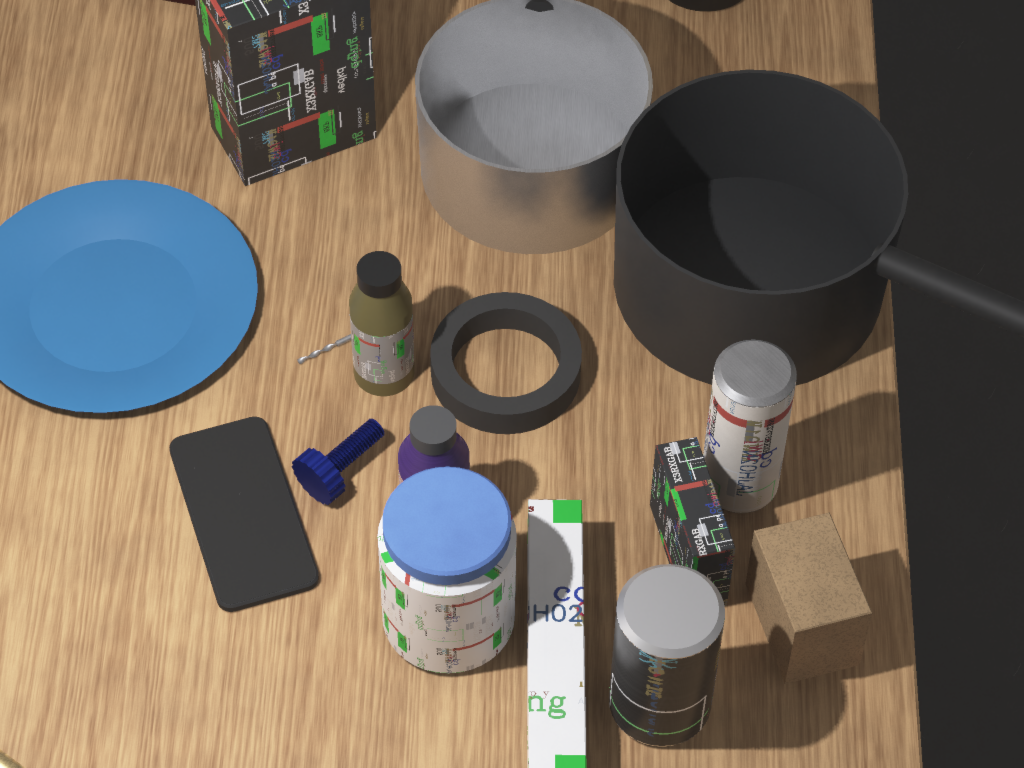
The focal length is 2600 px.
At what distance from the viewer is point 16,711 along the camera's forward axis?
1669 mm

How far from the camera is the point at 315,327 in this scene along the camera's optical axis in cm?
184.9

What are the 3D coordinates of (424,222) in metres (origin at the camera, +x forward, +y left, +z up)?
(1.905, 0.064, 0.118)

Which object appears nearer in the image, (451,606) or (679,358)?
(451,606)

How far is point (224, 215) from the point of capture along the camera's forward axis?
1.88m

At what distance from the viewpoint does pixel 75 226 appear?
1887 mm

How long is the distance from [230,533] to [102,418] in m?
0.14

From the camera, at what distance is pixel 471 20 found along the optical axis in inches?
75.04

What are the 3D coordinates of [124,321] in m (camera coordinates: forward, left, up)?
(1.845, 0.275, 0.044)

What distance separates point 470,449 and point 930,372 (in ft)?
3.87

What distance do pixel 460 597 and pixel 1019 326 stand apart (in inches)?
16.12

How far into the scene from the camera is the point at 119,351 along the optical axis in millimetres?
1830

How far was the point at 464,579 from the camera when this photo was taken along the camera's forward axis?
5.238 ft

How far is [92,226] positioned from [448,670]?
0.45m

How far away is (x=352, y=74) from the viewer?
1.88 metres

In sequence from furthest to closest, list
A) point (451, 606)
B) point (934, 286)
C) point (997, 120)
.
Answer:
1. point (997, 120)
2. point (934, 286)
3. point (451, 606)

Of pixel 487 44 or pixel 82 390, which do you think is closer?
pixel 82 390

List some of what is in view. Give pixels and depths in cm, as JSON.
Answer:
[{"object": "can", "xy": [665, 654], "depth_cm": 156.2}, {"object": "box", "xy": [691, 513], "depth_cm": 167.4}]
